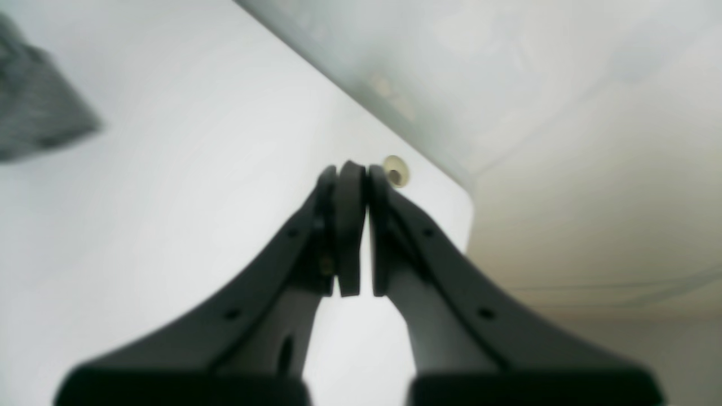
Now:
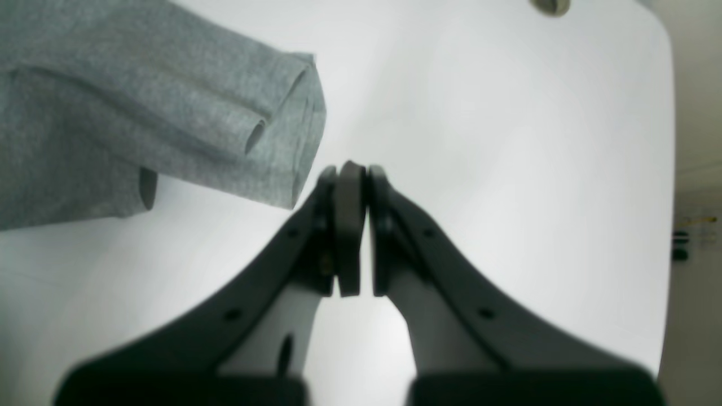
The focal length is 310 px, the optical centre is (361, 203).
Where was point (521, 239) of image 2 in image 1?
[343, 350]
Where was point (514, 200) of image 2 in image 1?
[344, 319]
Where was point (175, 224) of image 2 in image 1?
[43, 311]
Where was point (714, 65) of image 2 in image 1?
[502, 233]
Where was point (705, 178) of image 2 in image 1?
hidden
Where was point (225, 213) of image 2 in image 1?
[96, 307]
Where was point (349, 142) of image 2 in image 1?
[225, 259]
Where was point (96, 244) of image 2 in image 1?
out of view
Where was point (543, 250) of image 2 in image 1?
[357, 360]
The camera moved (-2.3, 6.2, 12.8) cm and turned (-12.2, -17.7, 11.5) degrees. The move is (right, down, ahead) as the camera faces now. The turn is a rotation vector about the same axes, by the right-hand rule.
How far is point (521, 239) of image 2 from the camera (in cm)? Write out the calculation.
In image 1: (343, 350)
Lens distortion: small
With the camera's turn undone = (343, 350) rotated by (12.2, 17.7, -11.5) degrees = (461, 271)
Disparity in x = 461 - 521 = -60 px
Pixels from centre = 461 - 361 = 100 px
Depth = (focal length * move right - pixels from centre * move ahead) / disparity = (310 * (-2.3) - 100 * 12.8) / (-60) = (-713 - 1280) / (-60) = -1993 / (-60) = 33.2 cm
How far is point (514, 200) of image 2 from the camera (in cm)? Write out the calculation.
In image 1: (344, 319)
Lens distortion: small
With the camera's turn undone = (344, 319) rotated by (12.2, 17.7, -11.5) degrees = (457, 243)
Disparity in x = 457 - 514 = -57 px
Pixels from centre = 457 - 361 = 96 px
Depth = (focal length * move right - pixels from centre * move ahead) / disparity = (310 * (-2.3) - 96 * 12.8) / (-57) = (-713 - 1228.8) / (-57) = -1941.8 / (-57) = 34.1 cm
